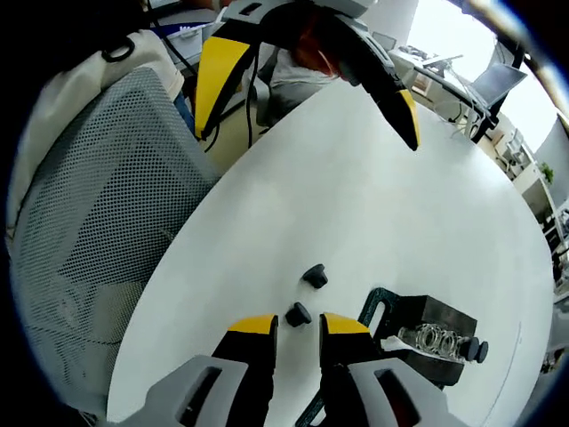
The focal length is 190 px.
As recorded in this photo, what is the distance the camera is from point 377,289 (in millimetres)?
143

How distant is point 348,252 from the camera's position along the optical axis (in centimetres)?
16.2

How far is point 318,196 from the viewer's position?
185mm

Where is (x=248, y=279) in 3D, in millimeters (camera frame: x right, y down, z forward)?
(-37, 44, 147)

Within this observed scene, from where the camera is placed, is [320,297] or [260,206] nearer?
[320,297]

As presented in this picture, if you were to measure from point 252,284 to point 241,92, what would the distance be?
1.797 meters

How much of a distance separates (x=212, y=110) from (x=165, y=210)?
163mm

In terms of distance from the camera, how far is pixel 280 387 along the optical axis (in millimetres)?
109

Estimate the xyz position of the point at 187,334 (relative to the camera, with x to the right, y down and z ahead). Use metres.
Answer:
(-0.090, 0.092, 0.122)

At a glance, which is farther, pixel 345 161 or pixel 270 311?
pixel 345 161

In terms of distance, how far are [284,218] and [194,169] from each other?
0.113 meters

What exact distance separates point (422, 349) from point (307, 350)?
8.7cm

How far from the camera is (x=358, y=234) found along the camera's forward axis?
0.556 feet

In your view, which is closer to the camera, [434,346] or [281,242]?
[434,346]

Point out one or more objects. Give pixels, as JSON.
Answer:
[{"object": "mesh chair", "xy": [99, 222]}]

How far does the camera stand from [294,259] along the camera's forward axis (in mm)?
157

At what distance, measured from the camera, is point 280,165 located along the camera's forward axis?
201 mm

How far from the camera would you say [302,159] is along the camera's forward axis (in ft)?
0.678
